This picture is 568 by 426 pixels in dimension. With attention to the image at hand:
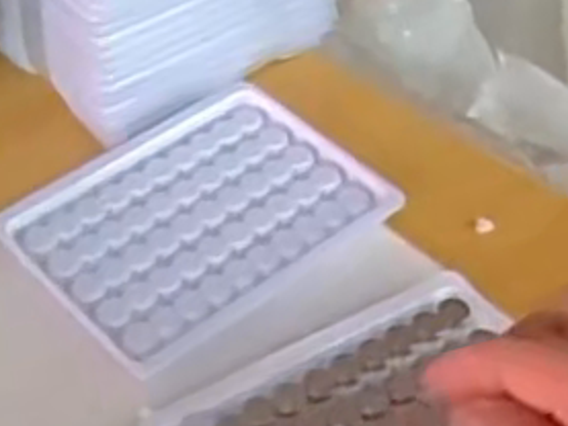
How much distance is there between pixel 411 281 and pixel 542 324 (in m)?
0.10

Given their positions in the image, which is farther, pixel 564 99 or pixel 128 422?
pixel 564 99

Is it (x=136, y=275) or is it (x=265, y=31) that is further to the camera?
(x=265, y=31)

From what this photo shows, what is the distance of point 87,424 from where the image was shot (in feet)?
1.33

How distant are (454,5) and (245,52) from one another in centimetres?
14.8

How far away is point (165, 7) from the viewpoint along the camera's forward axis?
0.50 meters

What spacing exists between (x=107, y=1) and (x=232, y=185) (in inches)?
3.48

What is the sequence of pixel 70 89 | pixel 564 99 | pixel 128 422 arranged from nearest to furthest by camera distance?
pixel 128 422
pixel 70 89
pixel 564 99

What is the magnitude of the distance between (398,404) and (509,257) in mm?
102

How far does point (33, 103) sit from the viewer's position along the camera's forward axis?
571 mm

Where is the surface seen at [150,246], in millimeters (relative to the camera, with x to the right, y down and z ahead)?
(-50, 13, 460)

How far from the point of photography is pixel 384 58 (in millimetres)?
649

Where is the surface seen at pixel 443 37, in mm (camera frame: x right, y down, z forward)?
(83, -92, 642)

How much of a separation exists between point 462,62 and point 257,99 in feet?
0.54

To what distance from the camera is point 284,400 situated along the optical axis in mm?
409

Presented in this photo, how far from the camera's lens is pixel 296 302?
0.45 meters

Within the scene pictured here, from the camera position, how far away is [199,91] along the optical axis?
0.53 meters

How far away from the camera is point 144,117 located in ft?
1.69

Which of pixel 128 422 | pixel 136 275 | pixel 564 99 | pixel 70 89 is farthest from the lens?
pixel 564 99

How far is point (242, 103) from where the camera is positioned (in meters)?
0.52

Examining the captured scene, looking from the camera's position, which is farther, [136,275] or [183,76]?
[183,76]

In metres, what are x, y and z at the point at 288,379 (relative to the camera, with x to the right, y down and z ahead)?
(0.001, 0.056, 0.415)

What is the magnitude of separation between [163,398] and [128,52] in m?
0.15
